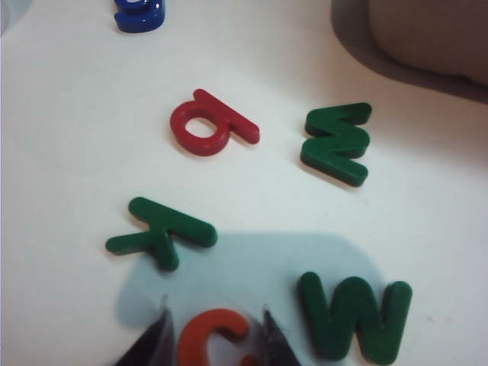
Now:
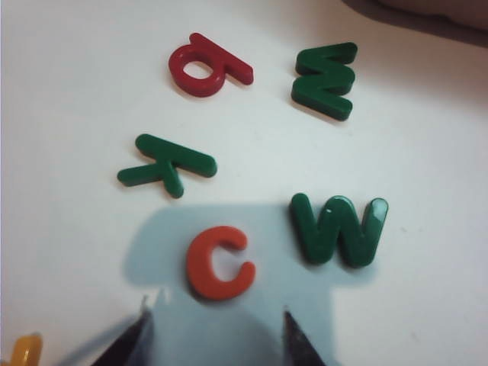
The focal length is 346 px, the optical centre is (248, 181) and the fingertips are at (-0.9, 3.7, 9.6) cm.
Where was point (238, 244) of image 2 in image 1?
[239, 333]
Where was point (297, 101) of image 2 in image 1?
[307, 163]
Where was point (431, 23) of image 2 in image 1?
[451, 83]
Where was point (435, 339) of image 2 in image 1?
out of view
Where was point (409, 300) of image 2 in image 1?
out of view
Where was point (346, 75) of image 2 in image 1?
[360, 138]
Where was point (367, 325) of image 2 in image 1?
out of view
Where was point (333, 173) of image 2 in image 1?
[347, 248]
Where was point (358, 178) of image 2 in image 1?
[376, 255]
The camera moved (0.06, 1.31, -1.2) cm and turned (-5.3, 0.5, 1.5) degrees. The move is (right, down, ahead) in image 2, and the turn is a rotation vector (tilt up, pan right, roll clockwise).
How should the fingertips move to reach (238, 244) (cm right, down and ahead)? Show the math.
Match in image 1: (239, 333)
Lens distortion: small
With the camera's turn undone = (239, 333) rotated by (5.3, -0.5, -1.5) degrees = (240, 296)
Parallax in y = 296 - 244 = 52 px
Pixels from centre = 296 - 181 = 115 px
Depth = (focal length * move down - pixels from centre * move ahead) / parallax = (346 * 1.31 - 115 * (-1.2)) / 52 = (453.26 - (-138)) / 52 = 591.26 / 52 = 11.4 cm
Right of the camera = (x - centre x) * depth / focal length = (238 - 248) * 11.4 / 346 = -0.3 cm
Down from the camera = (y - centre y) * depth / focal length = (244 - 181) * 11.4 / 346 = 2.1 cm
From the fingertips = (right, down, depth) - fingertips = (-0.3, 2.1, 11.4) - (-0.9, 3.7, 9.6) = (0.6, -1.6, 1.8) cm
Is that point where the fingertips would close? no
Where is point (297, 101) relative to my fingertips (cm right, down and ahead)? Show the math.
Match in image 1: (307, 163)
Lens distortion: small
With the camera's turn undone = (307, 163) rotated by (5.3, -0.5, -1.5) degrees = (304, 129)
Parallax in y = 129 - 101 = 28 px
Pixels from centre = 129 - 181 = -52 px
Depth = (focal length * move down - pixels from centre * move ahead) / parallax = (346 * 1.31 - (-52) * (-1.2)) / 28 = (453.26 - 62.4) / 28 = 390.86 / 28 = 14.0 cm
Right of the camera = (x - centre x) * depth / focal length = (297 - 248) * 14.0 / 346 = 2.0 cm
Down from the camera = (y - centre y) * depth / focal length = (101 - 181) * 14.0 / 346 = -3.2 cm
From the fingertips = (right, down, depth) - fingertips = (2.0, -3.2, 14.0) - (-0.9, 3.7, 9.6) = (2.9, -6.9, 4.4) cm
Is that point where the fingertips would close? no
